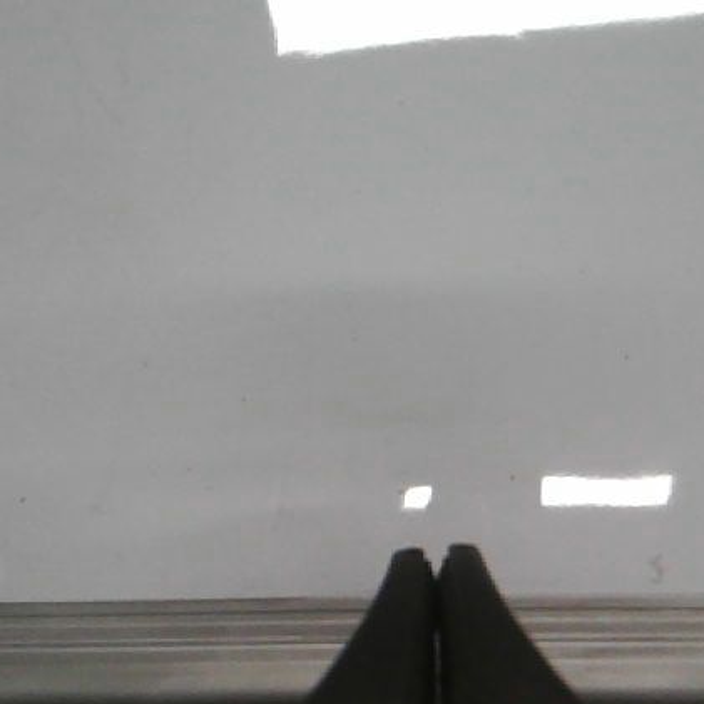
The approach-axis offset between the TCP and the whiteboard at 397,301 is 6.5 centimetres.
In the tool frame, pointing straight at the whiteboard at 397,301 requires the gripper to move up.
